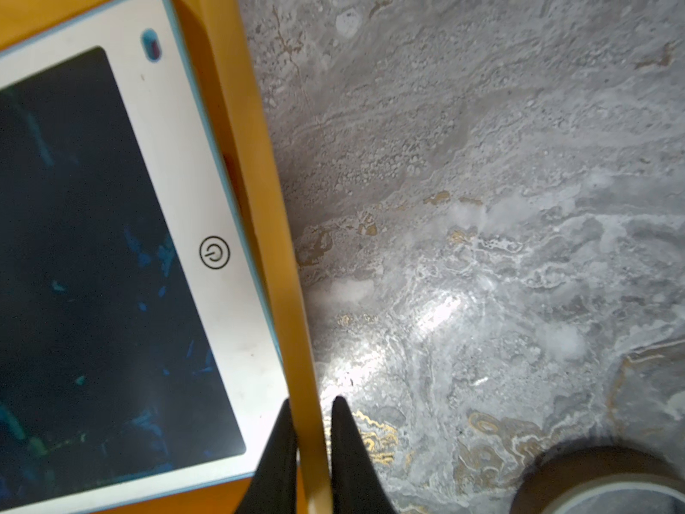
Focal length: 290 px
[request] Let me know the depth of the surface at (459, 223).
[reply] It's roughly 140 millimetres from the lens.
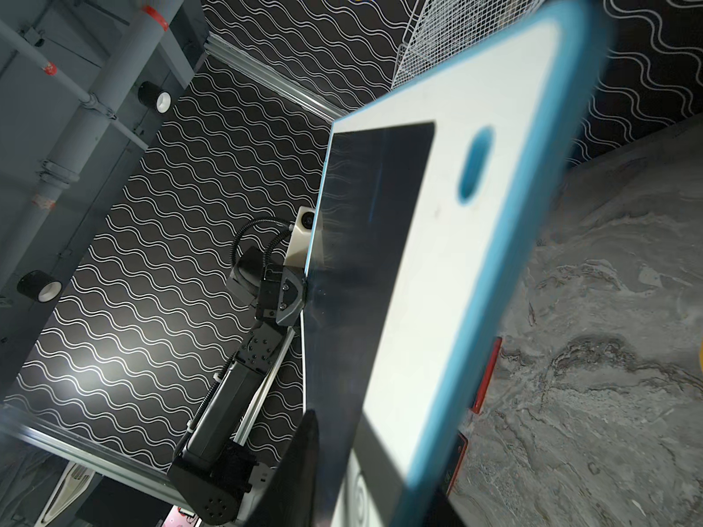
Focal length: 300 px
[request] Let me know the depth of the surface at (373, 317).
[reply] It's roughly 94 millimetres from the lens.
